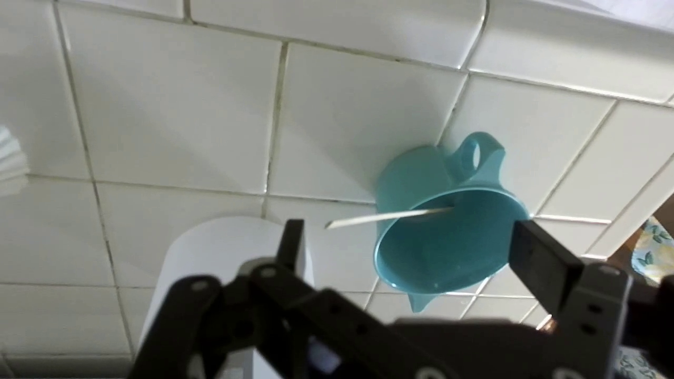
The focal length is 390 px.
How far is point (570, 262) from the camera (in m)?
0.125
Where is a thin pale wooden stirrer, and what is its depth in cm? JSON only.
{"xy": [389, 217], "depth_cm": 23.2}
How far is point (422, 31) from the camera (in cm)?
21.8
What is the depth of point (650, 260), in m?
1.198
